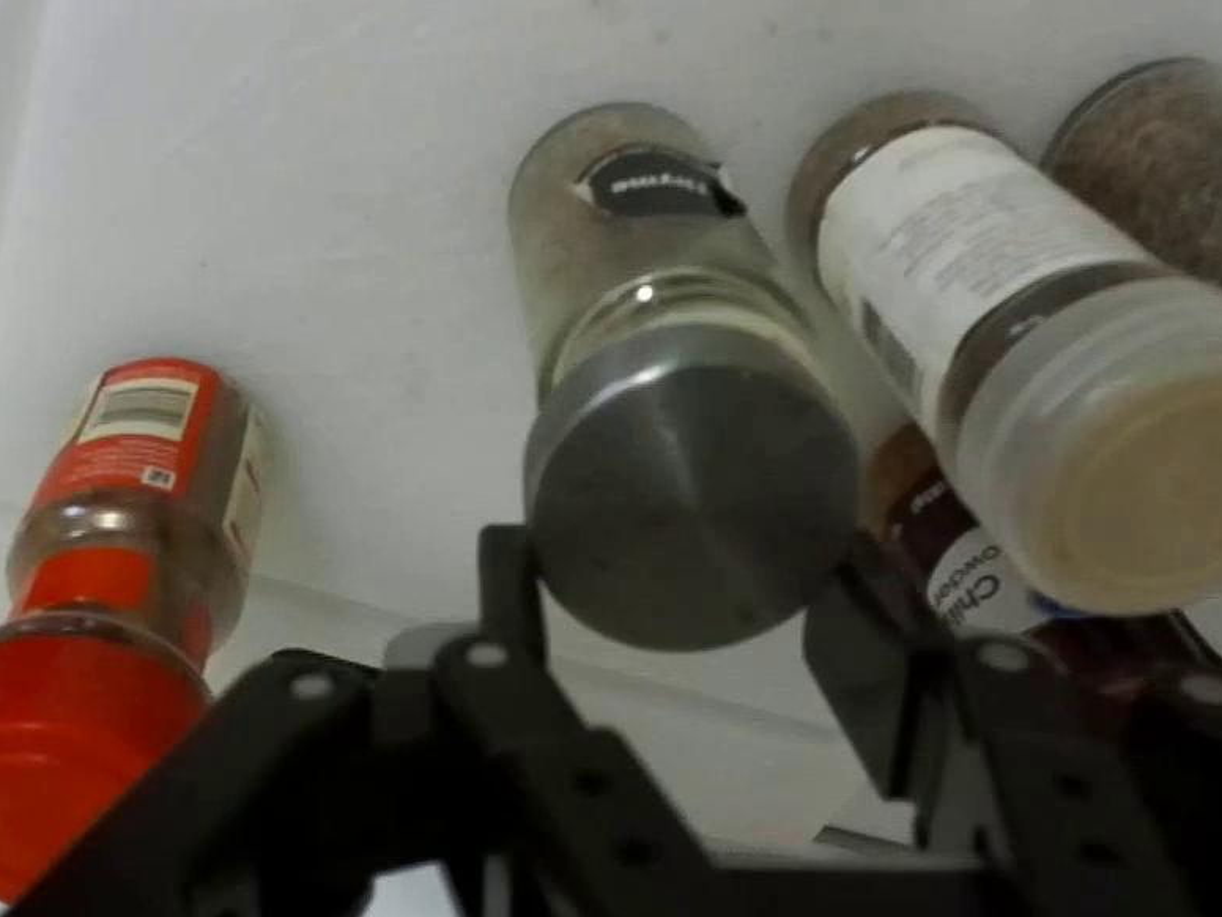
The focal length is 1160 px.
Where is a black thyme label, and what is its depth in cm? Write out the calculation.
Location: (643, 181)
Edge pixels: (578, 181), (723, 181)
Size in the image = 723 - 578 = 145 px
True size ≈ 2.4 cm
Depth = focal length · true size / size in the image = 1160 · 2.4 / 145 = 19.2 cm
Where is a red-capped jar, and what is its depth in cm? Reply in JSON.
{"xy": [76, 697], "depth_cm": 16.9}
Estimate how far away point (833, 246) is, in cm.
21.4
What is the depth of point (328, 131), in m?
0.226
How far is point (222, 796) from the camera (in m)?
0.101
